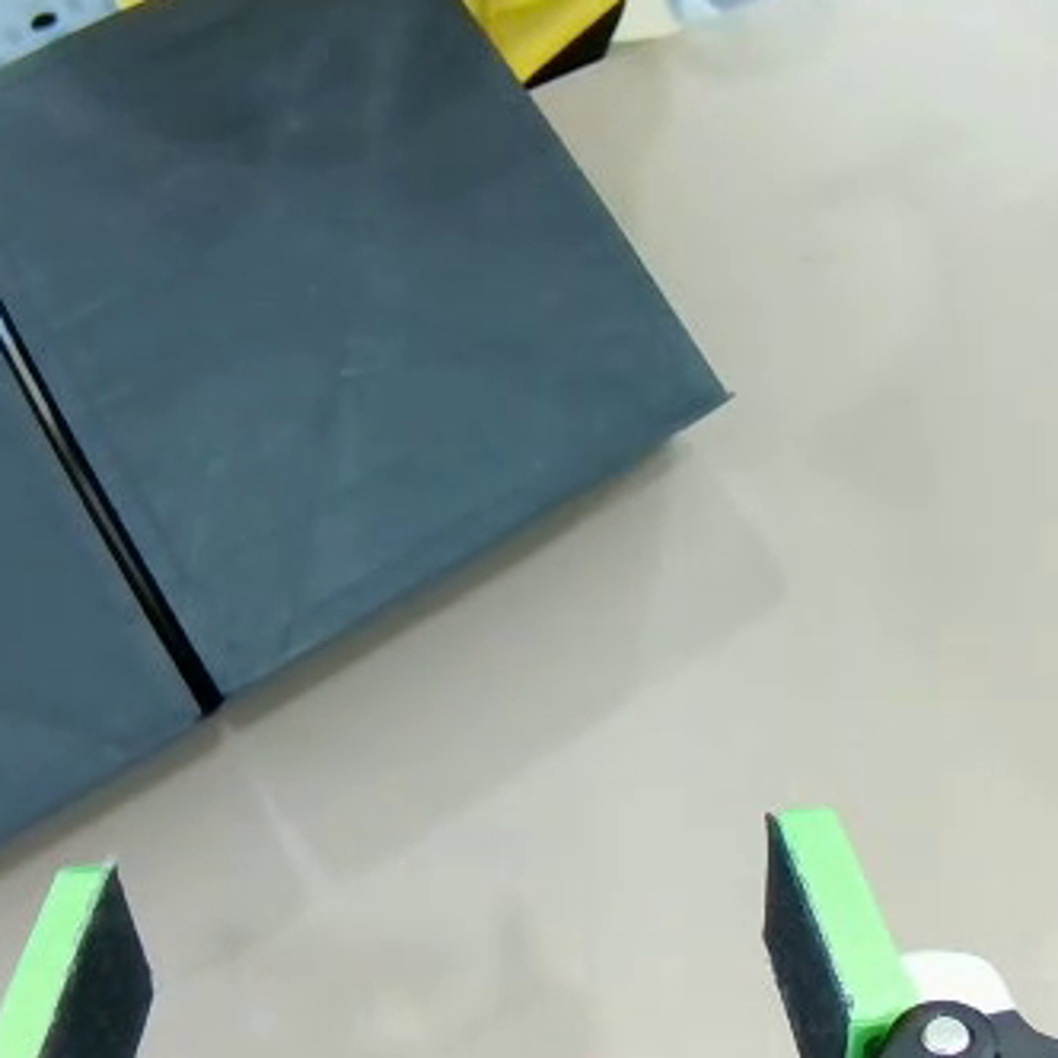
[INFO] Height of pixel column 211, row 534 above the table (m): 0.072
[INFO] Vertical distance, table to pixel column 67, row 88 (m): 0.120
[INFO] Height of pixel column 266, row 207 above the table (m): 0.097
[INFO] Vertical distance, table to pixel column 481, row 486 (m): 0.064
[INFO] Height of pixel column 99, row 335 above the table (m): 0.093
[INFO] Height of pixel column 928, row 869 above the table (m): 0.000
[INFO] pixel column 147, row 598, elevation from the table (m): 0.065
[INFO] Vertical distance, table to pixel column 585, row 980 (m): 0.000
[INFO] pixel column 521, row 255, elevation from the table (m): 0.081
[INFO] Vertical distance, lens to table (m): 0.429
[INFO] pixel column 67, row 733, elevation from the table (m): 0.064
